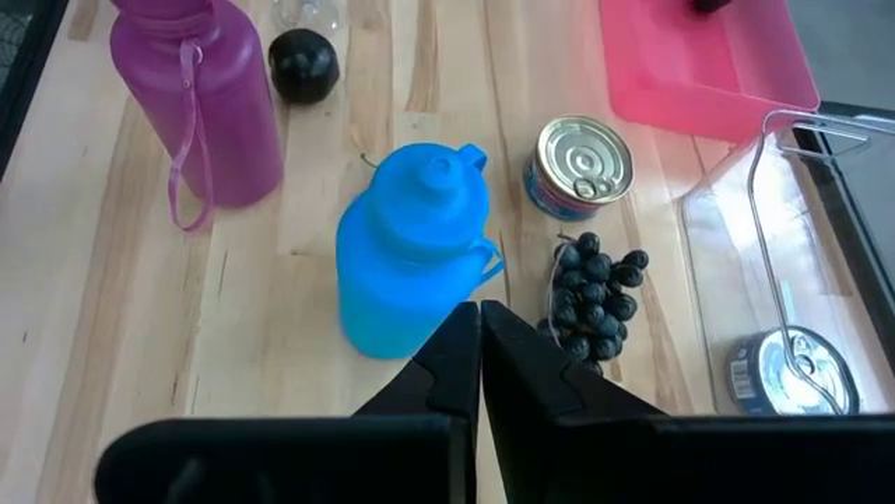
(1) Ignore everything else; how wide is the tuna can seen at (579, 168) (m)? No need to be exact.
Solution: Around 0.08 metres.
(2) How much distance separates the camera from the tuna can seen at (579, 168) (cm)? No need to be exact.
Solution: Around 37 centimetres.
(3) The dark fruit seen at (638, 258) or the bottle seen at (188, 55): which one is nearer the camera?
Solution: The bottle.
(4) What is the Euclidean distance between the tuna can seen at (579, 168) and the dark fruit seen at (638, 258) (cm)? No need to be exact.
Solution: Around 9 centimetres.
